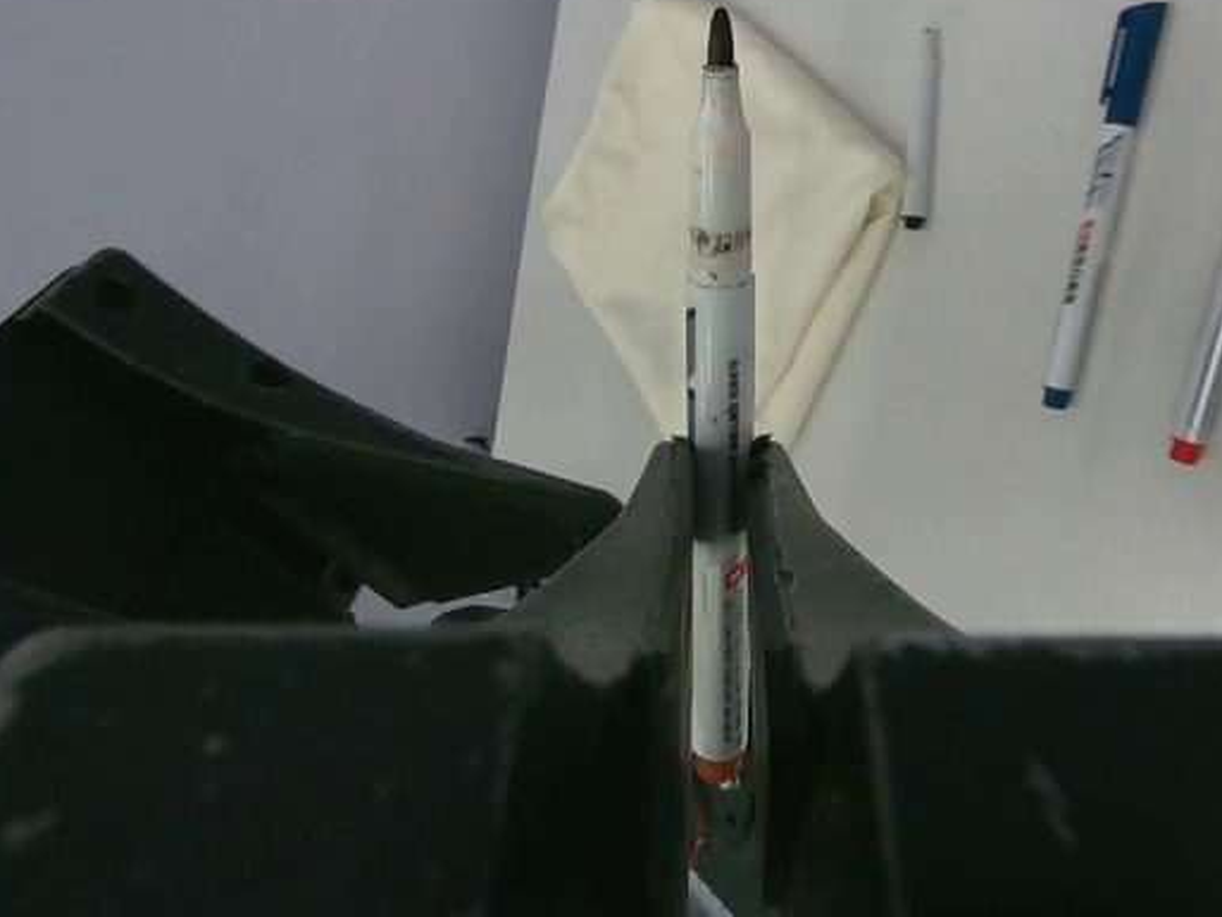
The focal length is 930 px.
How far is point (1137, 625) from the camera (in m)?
0.30
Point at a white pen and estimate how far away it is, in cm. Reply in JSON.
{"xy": [722, 298], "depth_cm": 12.7}
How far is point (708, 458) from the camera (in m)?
0.13
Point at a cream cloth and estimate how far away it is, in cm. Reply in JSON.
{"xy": [827, 184], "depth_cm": 40.9}
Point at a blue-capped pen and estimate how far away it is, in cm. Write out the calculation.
Pixel: (1142, 25)
Edge pixels: (1051, 405), (1144, 6)
Size in the image = sqrt((1144 - 1051)^2 + (405 - 6)^2) = 410 px
Physical size: about 13.7 cm
Distance = focal length * physical size / size in the image = 930 * 13.7 / 410 = 31.1 cm
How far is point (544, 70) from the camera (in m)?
0.73
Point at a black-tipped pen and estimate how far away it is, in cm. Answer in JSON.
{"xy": [722, 48], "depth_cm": 12.4}
